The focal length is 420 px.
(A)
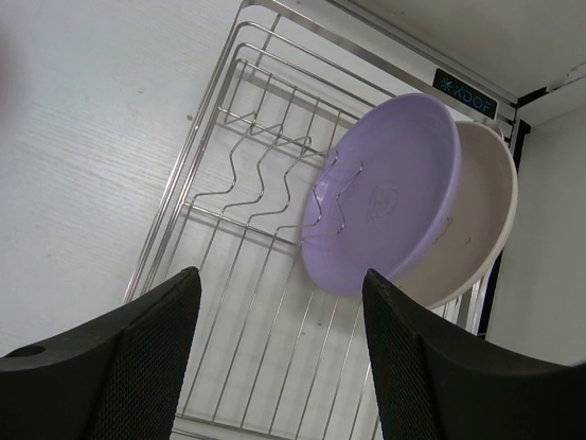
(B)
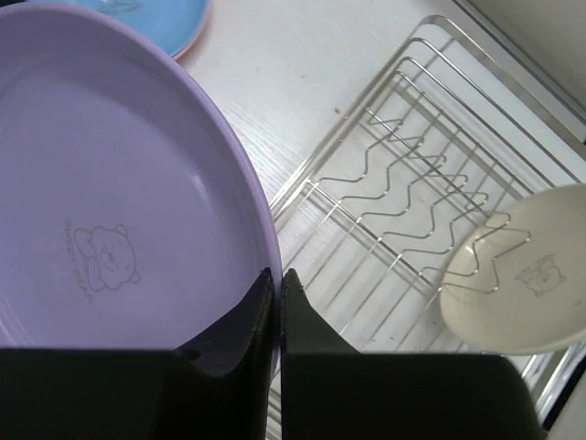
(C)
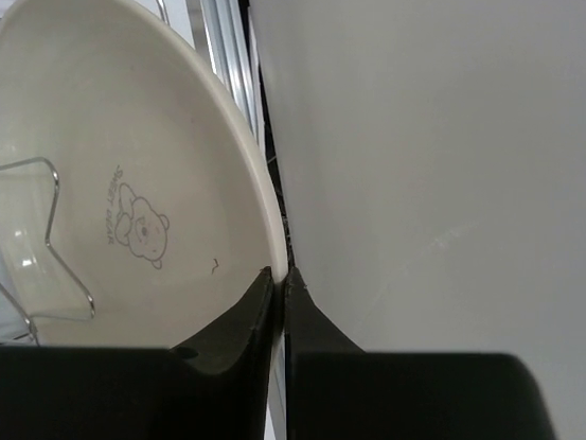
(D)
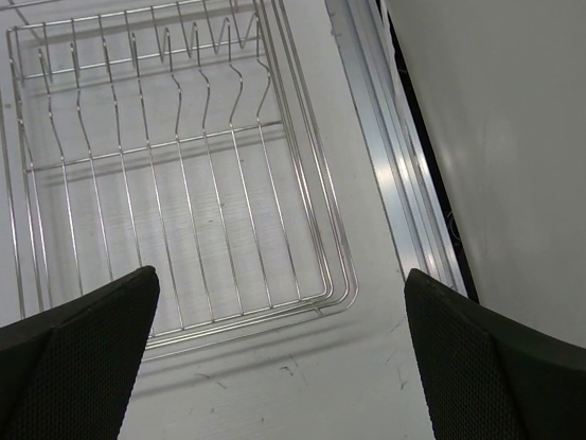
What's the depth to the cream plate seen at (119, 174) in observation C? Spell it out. eighteen centimetres
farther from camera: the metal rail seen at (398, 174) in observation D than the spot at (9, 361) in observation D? yes
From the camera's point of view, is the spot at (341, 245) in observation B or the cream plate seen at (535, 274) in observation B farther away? the spot at (341, 245) in observation B
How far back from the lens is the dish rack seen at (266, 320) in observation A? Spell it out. forty-five centimetres
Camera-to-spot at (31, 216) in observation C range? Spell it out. twenty-one centimetres
